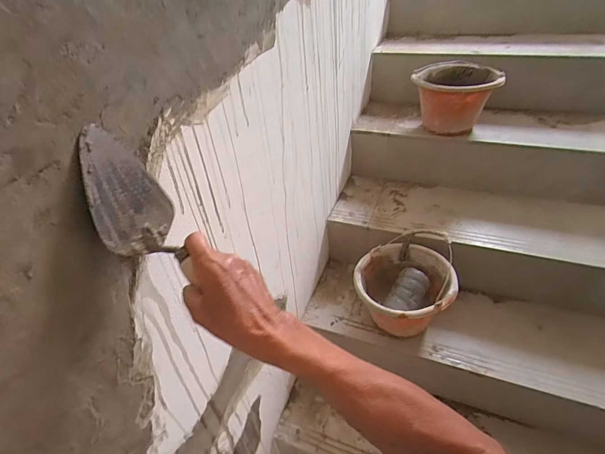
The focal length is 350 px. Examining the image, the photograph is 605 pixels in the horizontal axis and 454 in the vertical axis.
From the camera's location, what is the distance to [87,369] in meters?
0.368

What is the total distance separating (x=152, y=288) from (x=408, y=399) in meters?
0.316

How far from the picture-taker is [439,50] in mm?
1194

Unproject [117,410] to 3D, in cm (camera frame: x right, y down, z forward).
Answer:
(-21.9, 21.8, 41.7)

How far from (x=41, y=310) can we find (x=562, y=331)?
3.902 feet

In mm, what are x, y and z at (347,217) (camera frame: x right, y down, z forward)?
(138, -30, 1089)

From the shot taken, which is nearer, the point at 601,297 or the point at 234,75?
the point at 234,75

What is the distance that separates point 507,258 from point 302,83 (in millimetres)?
792

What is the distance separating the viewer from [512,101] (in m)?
1.191

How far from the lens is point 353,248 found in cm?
110.3

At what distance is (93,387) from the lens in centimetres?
38.1

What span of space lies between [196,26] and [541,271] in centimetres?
99.0

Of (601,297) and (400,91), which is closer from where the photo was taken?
(601,297)

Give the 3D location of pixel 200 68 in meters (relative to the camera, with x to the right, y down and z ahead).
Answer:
(-0.131, -0.203, 0.451)

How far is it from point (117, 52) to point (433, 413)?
455 mm

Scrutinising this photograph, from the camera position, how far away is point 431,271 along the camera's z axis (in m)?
0.967

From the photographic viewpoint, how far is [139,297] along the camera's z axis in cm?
41.9

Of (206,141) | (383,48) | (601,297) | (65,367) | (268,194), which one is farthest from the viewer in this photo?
(383,48)

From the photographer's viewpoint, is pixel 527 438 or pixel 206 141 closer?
pixel 206 141

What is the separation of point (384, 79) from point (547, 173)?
2.058 ft

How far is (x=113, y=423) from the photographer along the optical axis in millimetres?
414

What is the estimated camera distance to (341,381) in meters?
0.329

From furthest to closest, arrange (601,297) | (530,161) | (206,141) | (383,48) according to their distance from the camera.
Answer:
(383,48) → (530,161) → (601,297) → (206,141)
